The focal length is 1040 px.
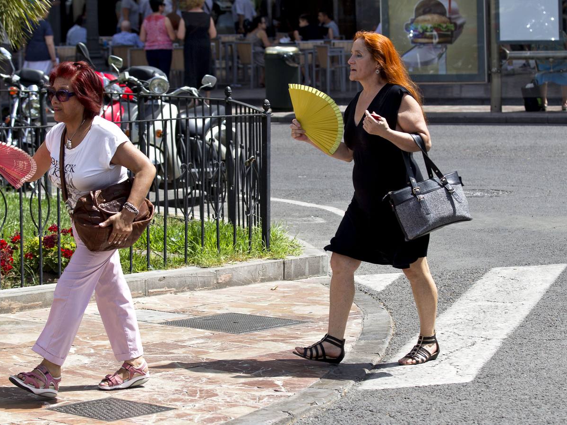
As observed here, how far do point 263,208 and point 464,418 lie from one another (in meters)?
3.75

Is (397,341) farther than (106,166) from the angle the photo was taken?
Yes

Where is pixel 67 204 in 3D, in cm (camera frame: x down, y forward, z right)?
(-4, 506, -105)

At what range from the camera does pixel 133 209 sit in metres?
4.80

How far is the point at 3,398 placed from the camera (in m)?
4.88

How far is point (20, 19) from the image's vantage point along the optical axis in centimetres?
977

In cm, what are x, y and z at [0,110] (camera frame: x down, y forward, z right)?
(-119, 1212, -331)

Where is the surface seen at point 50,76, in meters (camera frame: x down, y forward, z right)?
(-0.66, 5.04, -1.13)

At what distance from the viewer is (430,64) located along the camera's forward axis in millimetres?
20719

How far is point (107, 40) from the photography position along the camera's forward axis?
29639 mm

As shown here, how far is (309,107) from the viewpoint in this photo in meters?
5.56

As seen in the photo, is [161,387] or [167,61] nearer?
[161,387]

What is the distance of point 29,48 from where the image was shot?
19610 mm

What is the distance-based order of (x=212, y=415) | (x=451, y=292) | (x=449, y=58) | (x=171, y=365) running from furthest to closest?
(x=449, y=58)
(x=451, y=292)
(x=171, y=365)
(x=212, y=415)

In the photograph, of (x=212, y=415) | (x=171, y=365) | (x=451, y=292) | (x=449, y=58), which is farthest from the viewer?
(x=449, y=58)

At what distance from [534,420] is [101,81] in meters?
2.56

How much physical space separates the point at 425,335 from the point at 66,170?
2.09 metres

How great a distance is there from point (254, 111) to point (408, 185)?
311 centimetres

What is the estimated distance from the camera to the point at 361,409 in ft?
15.8

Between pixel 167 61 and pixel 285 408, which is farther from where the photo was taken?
pixel 167 61

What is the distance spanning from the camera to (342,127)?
18.1ft

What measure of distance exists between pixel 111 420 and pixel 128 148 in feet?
4.10

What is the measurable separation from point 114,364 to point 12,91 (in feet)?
20.0
